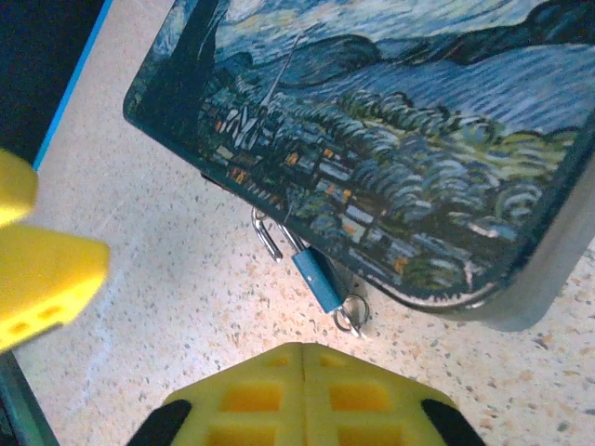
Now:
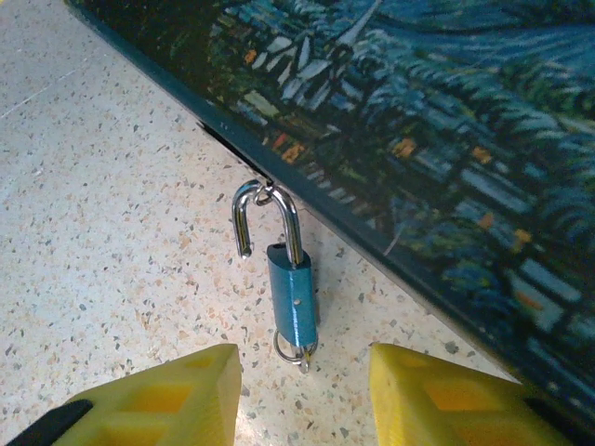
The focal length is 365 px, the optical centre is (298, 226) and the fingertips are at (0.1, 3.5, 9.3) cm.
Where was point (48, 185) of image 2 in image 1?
[144, 262]
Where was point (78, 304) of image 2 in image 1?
[183, 344]
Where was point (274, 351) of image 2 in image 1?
[339, 331]
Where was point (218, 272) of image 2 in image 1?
[281, 284]
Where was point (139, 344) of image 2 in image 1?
[235, 360]
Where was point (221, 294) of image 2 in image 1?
[288, 300]
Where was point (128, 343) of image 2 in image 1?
[227, 362]
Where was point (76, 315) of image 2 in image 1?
[183, 353]
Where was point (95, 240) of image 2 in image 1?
[185, 291]
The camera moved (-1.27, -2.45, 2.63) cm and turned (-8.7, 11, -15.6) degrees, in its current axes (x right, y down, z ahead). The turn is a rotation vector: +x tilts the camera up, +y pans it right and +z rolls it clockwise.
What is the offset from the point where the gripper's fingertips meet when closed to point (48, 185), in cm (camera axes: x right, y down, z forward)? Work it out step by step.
Same point in image 1: (144, 262)
Lens distortion: small
With the camera's turn undone = (144, 262) rotated by (8.7, -11, 15.6) degrees = (56, 150)
Disparity in y = 150 - 185 = -35 px
Pixels from centre = 150 - 226 = -76 px
Depth = (focal length * move down - pixels from centre * move ahead) / disparity = (365 * (-2.45) - (-76) * 2.63) / (-35) = (-894.25 - (-199.88)) / (-35) = -694.37 / (-35) = 19.8 cm
Right of the camera: about -13.7 cm
Down from the camera: about -2.3 cm
Offset = (right, down, depth) - fingertips = (-13.7, -2.3, 19.8) - (0.1, 3.5, 9.3) = (-13.8, -5.8, 10.5) cm
Between the fingers? no
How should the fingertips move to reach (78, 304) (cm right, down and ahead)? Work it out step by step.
Same point in image 1: (183, 344)
Lens distortion: small
With the camera's turn undone = (183, 344) rotated by (8.7, -11, 15.6) degrees = (83, 247)
Disparity in y = 247 - 304 = -57 px
Pixels from centre = 247 - 226 = 21 px
Depth = (focal length * move down - pixels from centre * move ahead) / disparity = (365 * (-2.45) - 21 * 2.63) / (-57) = (-894.25 - 55.23) / (-57) = -949.48 / (-57) = 16.7 cm
Right of the camera = (x - centre x) * depth / focal length = (78 - 298) * 16.7 / 365 = -10.1 cm
Down from the camera = (y - centre y) * depth / focal length = (304 - 226) * 16.7 / 365 = 3.6 cm
Offset = (right, down, depth) - fingertips = (-10.1, 3.6, 16.7) - (0.1, 3.5, 9.3) = (-10.2, 0.1, 7.4) cm
Between the fingers? no
